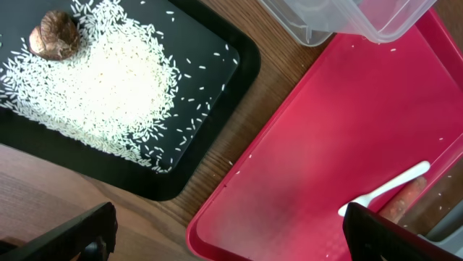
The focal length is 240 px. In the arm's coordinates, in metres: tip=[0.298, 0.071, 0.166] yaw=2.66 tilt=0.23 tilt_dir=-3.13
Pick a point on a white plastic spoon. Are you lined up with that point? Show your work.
White plastic spoon: at (420, 169)
Going straight down, the gripper lands at: (198, 108)
Error right in the picture ≈ 0.335 m
Error up in the picture ≈ -0.109 m
Picture right, in the arm's axes = (cos(yaw), sin(yaw)) = (cos(2.66), sin(2.66)) = (-0.886, 0.463)
Picture up, in the arm's axes = (-sin(yaw), cos(yaw)) = (-0.463, -0.886)
Move = error right × picture right + error up × picture up = 0.335 × (-0.886, 0.463) + (-0.109) × (-0.463, -0.886) = (-0.246, 0.252) m
Goal = tip + move = (0.298, 0.071) + (-0.246, 0.252) = (0.052, 0.323) m
Length of the move = √((-0.246)² + 0.252²) = 0.352 m
Lined up (within 0.02 m)? 0.352 ≥ 0.02, so no
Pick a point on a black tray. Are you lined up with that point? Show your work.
Black tray: at (24, 135)
Going straight down, the gripper lands at: (198, 108)
Error right in the picture ≈ -0.164 m
Error up in the picture ≈ -0.016 m
Picture right, in the arm's axes = (cos(yaw), sin(yaw)) = (cos(2.66), sin(2.66)) = (-0.886, 0.463)
Picture up, in the arm's axes = (-sin(yaw), cos(yaw)) = (-0.463, -0.886)
Move = error right × picture right + error up × picture up = -0.164 × (-0.886, 0.463) + (-0.016) × (-0.463, -0.886) = (0.153, -0.062) m
Goal = tip + move = (0.298, 0.071) + (0.153, -0.062) = (0.451, 0.009) m
Length of the move = √(0.153² + (-0.062)²) = 0.165 m
Lined up (within 0.02 m)? 0.165 ≥ 0.02, so no
